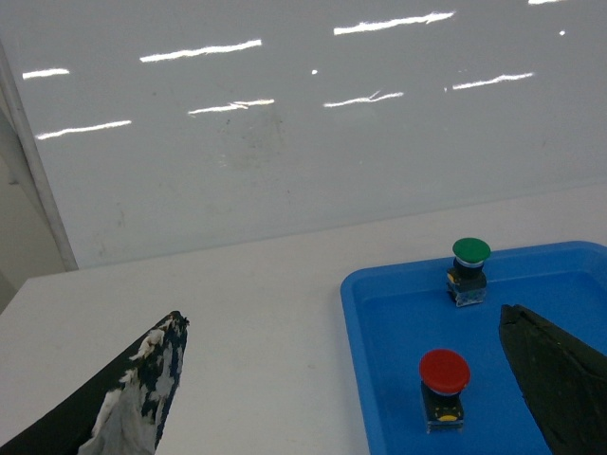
Would at least one of these be false in the camera view: 'the green button at x=470, y=253 is right of the gripper', 'the gripper is left of the green button at x=470, y=253'?
=> No.
Would the red button at x=443, y=371 survive a crop that discards everything to the left of the gripper?
=> Yes.
If you stood where the camera is, facing the same way, which way, left or right, would you turn your head to look straight at the green button at x=470, y=253?
=> Right.
